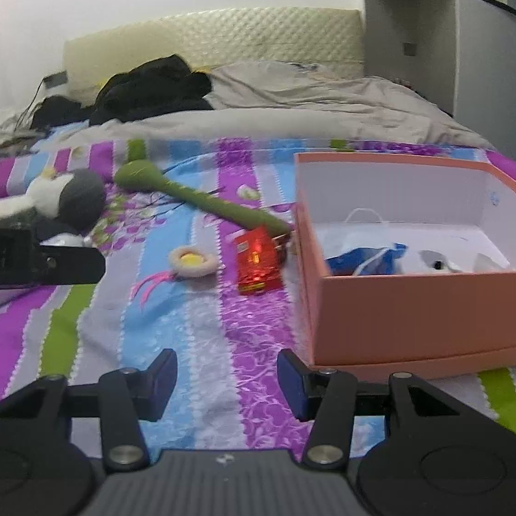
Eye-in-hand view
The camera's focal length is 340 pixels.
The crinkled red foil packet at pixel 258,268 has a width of 5.4 centimetres.
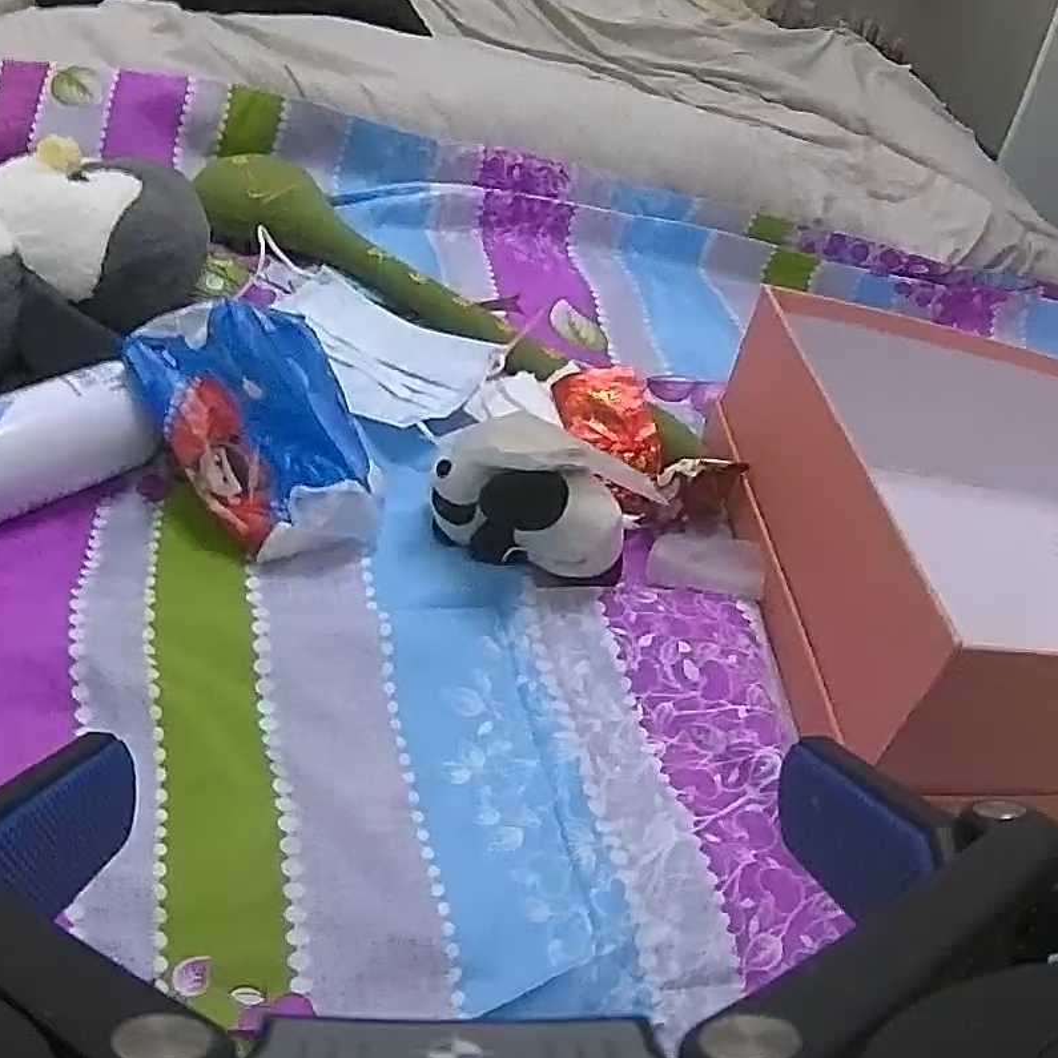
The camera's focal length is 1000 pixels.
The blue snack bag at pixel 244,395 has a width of 9.1 centimetres.
